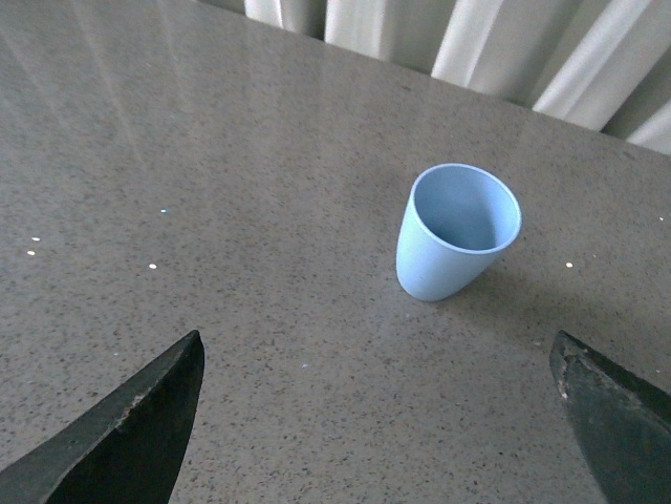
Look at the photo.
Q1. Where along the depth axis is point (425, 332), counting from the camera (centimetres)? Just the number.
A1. 34.3

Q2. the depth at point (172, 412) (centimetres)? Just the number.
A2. 8.3

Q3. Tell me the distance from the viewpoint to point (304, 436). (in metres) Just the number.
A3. 0.291

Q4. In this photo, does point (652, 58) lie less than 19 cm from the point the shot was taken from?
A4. No.

